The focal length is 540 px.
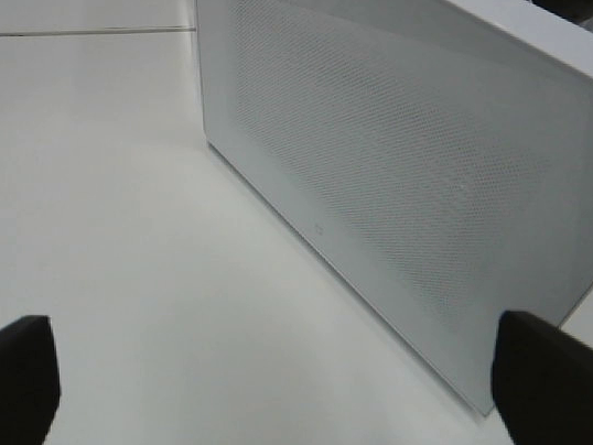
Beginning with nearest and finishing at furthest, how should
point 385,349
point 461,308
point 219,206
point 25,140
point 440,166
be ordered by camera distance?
point 440,166, point 461,308, point 385,349, point 219,206, point 25,140

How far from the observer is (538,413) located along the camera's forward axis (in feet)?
0.35

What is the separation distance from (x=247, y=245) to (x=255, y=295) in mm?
51

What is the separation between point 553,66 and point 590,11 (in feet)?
0.99

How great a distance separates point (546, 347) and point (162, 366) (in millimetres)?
327

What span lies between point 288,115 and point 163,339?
18.8 centimetres

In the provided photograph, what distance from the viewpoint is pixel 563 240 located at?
252 millimetres

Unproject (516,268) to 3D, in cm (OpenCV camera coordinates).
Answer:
(11.1, 2.3, 28.2)

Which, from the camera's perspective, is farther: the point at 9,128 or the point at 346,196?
the point at 9,128

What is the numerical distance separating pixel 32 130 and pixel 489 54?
0.46m

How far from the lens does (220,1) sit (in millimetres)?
399

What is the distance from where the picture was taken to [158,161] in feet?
1.72

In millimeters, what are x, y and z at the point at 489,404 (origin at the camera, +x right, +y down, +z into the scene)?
(124, 117, 358)

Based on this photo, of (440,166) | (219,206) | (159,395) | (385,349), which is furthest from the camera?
(219,206)

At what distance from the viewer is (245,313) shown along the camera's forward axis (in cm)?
41.9

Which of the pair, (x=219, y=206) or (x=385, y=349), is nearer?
(x=385, y=349)

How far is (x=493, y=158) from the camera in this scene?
0.862ft

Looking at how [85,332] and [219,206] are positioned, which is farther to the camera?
[219,206]

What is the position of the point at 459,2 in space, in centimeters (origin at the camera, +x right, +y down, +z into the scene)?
(7.2, -9.7, 24.3)

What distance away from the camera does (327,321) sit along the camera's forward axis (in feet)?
1.37

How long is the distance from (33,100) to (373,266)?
0.41 meters

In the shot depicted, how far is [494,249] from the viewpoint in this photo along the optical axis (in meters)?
0.29

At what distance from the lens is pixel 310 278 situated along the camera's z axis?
1.453 feet
